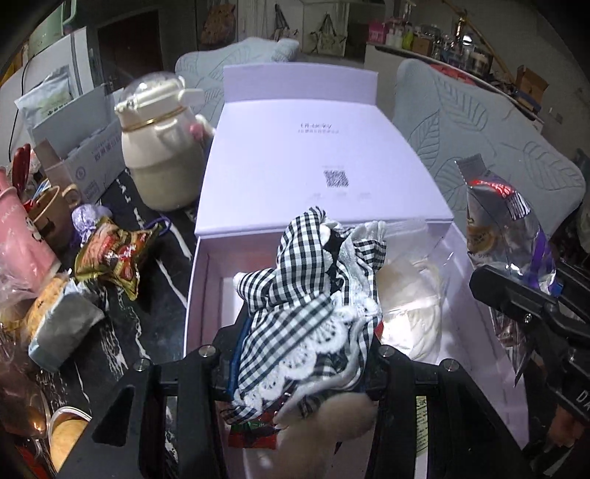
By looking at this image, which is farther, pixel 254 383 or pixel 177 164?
pixel 177 164

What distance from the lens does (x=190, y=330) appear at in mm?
113

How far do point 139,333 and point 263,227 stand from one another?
0.147 metres

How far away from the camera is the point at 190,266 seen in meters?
0.204

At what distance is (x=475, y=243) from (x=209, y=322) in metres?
0.168

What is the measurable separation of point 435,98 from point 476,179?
0.366 m

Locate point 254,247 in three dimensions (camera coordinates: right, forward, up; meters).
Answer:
(-0.029, 0.166, 0.001)

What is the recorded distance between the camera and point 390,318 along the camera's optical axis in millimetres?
149

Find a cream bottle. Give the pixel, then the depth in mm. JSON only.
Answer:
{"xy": [162, 147], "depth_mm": 178}

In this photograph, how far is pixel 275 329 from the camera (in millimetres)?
70

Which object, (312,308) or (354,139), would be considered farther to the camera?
(354,139)

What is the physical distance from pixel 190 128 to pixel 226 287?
0.166 metres

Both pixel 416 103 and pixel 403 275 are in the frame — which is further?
pixel 416 103

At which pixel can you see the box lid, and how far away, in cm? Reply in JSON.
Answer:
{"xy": [317, 162], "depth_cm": 18.9}

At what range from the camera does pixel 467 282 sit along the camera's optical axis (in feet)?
0.506

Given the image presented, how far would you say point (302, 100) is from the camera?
0.259 m

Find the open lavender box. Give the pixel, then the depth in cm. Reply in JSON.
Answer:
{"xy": [199, 295], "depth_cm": 13.6}

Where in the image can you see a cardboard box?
[81,155]

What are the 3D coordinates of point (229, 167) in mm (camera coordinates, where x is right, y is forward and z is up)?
(-56, 181, 70)

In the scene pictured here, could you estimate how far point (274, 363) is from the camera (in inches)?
2.53

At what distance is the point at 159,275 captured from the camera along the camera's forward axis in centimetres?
19.6
